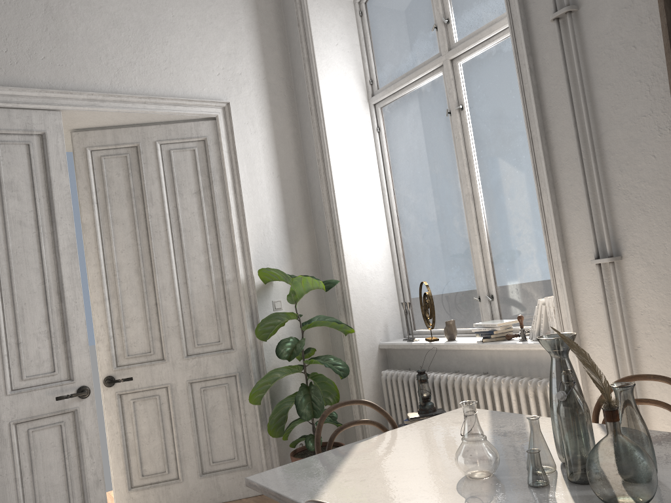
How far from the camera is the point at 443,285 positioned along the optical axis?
4.27 metres

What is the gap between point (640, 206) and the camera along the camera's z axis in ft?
8.21

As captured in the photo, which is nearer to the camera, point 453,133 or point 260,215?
point 453,133

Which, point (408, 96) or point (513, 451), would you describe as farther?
point (408, 96)

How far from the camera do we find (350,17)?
4.75 m

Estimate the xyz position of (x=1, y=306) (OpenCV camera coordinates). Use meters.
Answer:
(-2.01, 0.30, 3.50)

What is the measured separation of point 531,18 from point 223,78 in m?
2.43

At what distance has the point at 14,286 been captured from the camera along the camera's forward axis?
11.6 feet

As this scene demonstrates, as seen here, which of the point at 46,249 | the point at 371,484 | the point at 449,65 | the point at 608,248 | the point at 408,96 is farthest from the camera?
the point at 408,96

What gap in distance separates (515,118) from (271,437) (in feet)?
9.12

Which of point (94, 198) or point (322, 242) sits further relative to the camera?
point (322, 242)

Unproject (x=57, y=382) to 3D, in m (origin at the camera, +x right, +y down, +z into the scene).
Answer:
(-1.73, 0.78, 3.62)

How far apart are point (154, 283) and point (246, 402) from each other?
110 centimetres

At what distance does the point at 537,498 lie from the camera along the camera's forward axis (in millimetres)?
1523

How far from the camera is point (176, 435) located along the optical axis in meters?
4.15

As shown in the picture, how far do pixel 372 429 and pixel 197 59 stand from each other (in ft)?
10.1

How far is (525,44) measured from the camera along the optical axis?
113 inches

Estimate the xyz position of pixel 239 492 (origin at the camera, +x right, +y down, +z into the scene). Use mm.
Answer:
(-694, 1709, 4199)

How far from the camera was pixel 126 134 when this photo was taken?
4270 mm

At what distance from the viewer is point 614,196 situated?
8.51 feet

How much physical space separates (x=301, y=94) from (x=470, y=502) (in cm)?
378

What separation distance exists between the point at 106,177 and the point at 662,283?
11.8ft

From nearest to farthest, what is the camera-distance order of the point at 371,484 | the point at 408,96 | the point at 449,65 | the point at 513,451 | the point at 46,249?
the point at 371,484, the point at 513,451, the point at 46,249, the point at 449,65, the point at 408,96
